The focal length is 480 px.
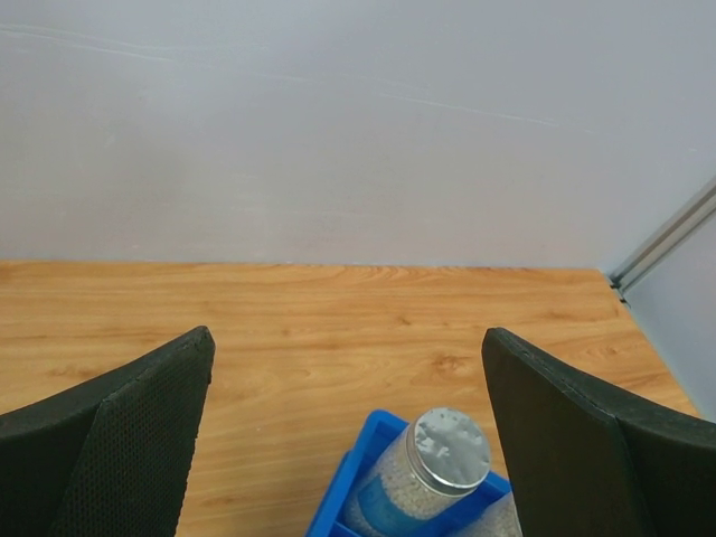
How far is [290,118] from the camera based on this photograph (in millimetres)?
437

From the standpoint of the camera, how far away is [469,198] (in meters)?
0.586

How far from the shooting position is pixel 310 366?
0.506 metres

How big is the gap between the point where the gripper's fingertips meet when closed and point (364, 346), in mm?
402

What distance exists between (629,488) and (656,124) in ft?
2.022

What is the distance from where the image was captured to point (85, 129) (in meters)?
0.394

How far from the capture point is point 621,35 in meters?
0.460

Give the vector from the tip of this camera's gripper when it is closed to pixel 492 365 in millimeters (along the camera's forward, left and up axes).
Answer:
(-7, -42, -8)

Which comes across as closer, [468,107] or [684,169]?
[468,107]

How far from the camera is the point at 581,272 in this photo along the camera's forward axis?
0.779 m

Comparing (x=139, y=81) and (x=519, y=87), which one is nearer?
(x=139, y=81)

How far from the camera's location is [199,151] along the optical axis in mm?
438

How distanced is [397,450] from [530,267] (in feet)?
1.618

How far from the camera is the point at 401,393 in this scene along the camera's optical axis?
52.0 cm

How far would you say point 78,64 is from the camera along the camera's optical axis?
0.355 metres

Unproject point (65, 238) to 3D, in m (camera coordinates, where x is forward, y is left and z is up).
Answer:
(0.474, 0.291, 0.029)

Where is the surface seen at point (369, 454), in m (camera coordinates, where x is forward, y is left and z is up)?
(0.389, -0.009, -0.151)

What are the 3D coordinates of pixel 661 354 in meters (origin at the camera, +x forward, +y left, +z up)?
(0.781, -0.493, -0.139)

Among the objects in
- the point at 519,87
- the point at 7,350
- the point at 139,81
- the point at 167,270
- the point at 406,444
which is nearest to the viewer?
the point at 406,444

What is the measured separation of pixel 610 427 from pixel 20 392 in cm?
46.2

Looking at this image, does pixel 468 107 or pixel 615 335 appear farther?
pixel 615 335

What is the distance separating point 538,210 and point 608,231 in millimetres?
158

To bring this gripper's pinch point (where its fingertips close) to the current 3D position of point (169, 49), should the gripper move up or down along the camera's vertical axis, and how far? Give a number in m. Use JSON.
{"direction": "up", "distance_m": 0.186}

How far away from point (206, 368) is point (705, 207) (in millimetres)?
795

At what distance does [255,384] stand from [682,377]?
670mm

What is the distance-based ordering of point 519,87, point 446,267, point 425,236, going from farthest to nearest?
point 446,267
point 425,236
point 519,87

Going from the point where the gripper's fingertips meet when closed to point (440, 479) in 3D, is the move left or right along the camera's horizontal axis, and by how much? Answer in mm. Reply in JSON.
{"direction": "right", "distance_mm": 54}
